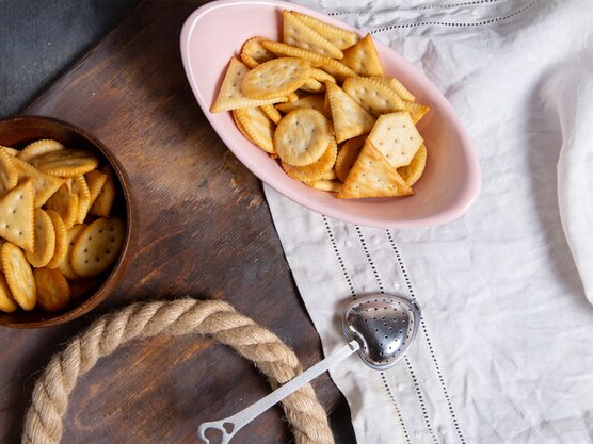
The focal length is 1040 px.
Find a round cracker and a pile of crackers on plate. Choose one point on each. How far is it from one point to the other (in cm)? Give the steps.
Round cracker: at (66, 162), depth ≈ 60.0 cm
Pile of crackers on plate: at (325, 110), depth ≈ 61.3 cm
Difference across the image ≈ 15.4 cm
Depth difference = 61.3 − 60.0 = 1.3 cm
Straight-line distance = √(difference across the image² + depth difference²) = √(15.4² + 1.3²) = 15.5 cm
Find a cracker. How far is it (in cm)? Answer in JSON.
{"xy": [235, 92], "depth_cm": 60.5}
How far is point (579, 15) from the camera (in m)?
0.629
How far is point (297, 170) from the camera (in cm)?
60.8
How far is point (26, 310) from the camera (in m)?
0.606
